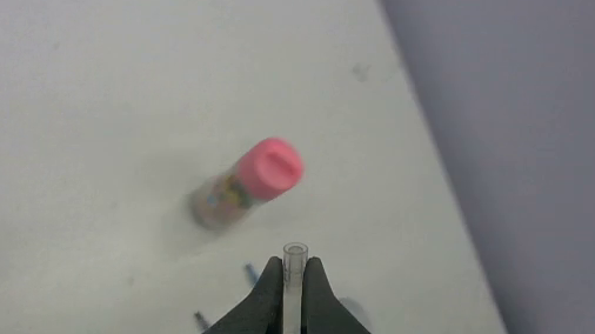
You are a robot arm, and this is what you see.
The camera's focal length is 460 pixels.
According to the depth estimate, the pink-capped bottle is 33cm from the camera.
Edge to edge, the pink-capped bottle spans 3cm.
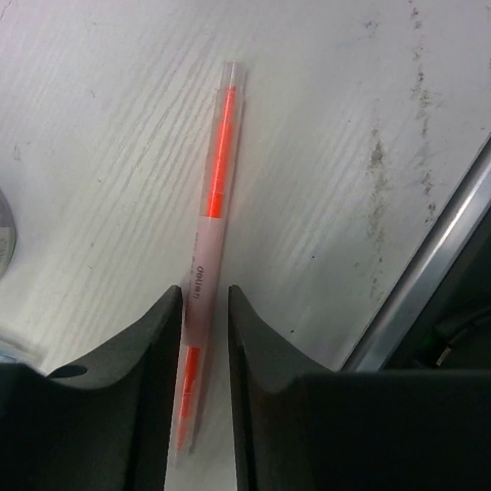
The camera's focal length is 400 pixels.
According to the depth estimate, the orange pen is 14cm from the camera.
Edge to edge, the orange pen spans 1cm.
